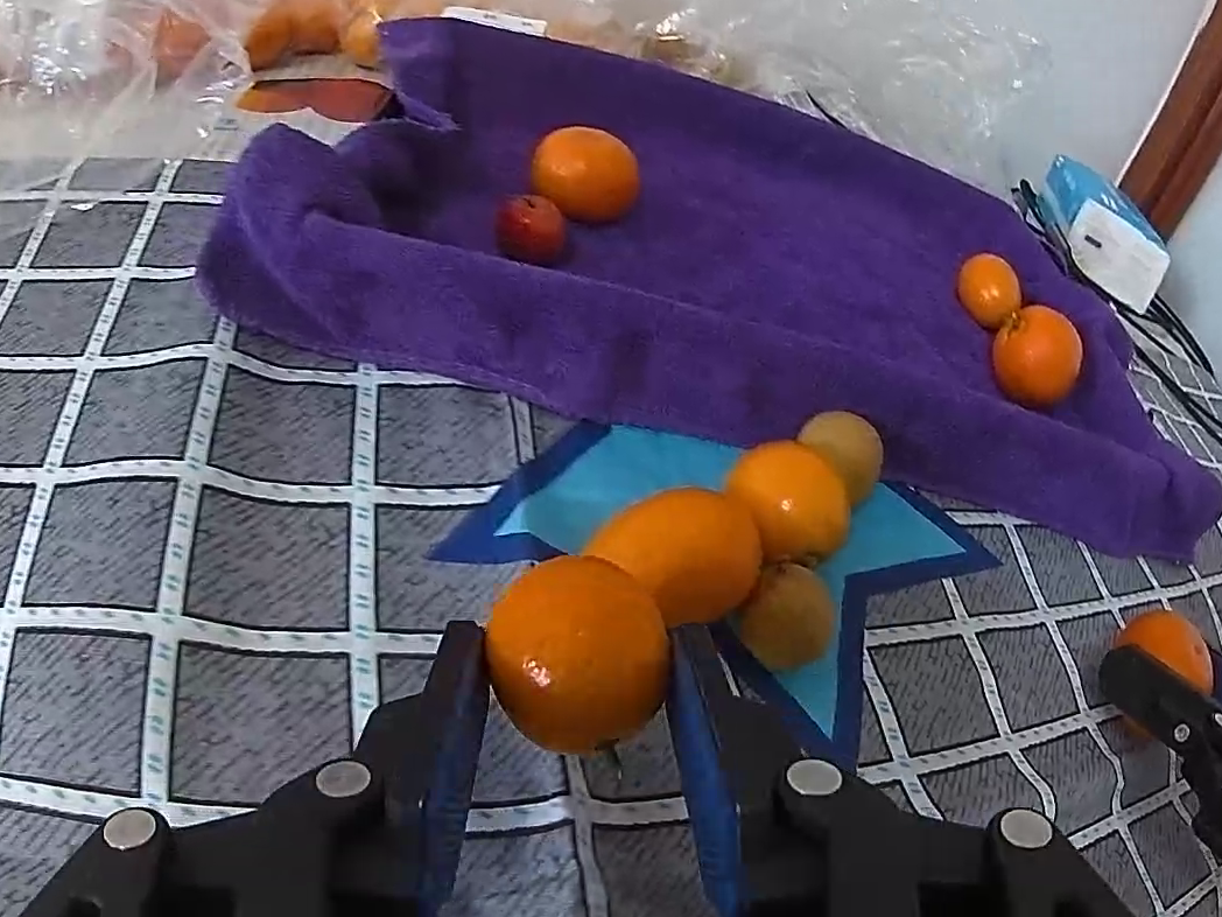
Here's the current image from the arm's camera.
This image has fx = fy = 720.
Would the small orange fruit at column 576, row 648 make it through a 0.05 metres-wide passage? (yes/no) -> Yes.
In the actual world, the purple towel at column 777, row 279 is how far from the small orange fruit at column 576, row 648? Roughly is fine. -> 20 centimetres.
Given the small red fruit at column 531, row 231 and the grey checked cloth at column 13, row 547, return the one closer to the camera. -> The grey checked cloth.
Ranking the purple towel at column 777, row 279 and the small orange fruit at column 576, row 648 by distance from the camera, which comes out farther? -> The purple towel.
